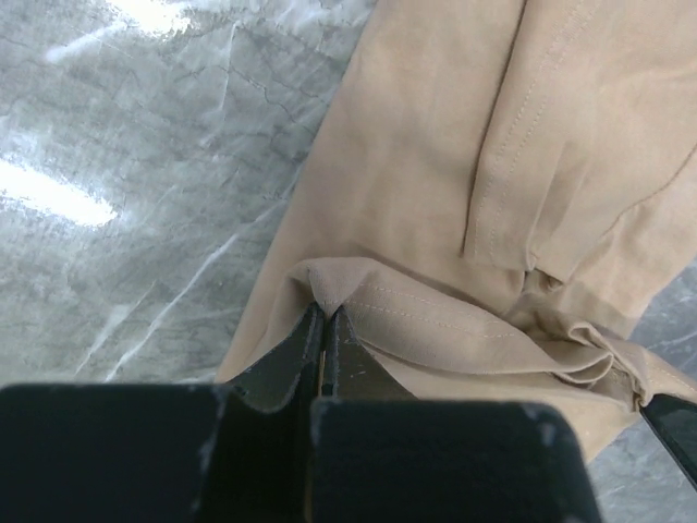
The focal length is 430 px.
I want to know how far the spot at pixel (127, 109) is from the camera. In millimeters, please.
136 millimeters

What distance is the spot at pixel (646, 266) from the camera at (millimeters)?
219 millimeters

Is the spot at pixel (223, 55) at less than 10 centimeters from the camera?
no

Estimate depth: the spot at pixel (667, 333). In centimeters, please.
28.3 centimeters

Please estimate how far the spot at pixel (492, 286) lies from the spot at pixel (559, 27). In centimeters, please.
10.8 centimeters

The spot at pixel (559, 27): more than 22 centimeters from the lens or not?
no

